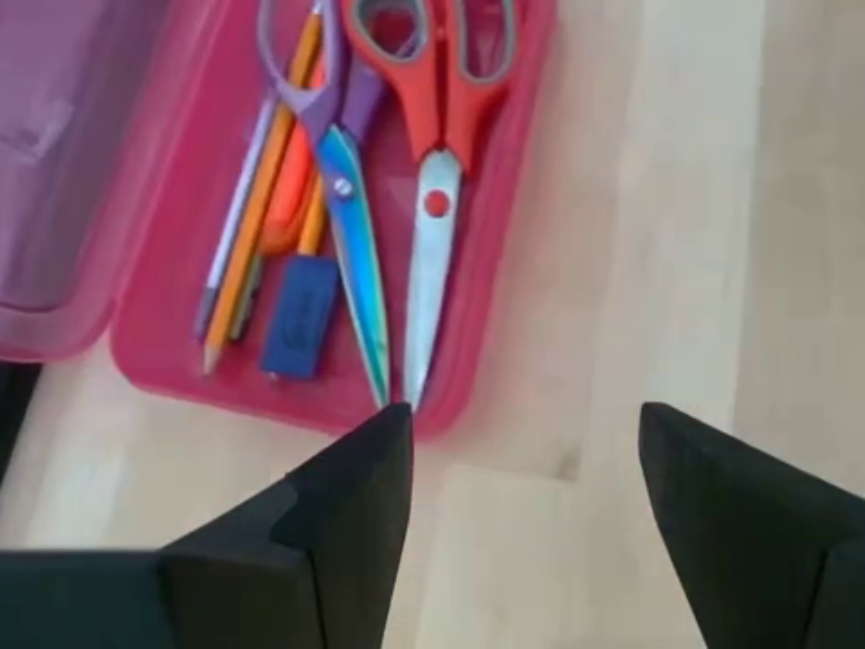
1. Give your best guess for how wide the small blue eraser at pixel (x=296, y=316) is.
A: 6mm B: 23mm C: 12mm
B
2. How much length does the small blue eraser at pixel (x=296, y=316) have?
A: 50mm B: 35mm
A
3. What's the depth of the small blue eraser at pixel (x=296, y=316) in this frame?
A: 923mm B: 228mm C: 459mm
B
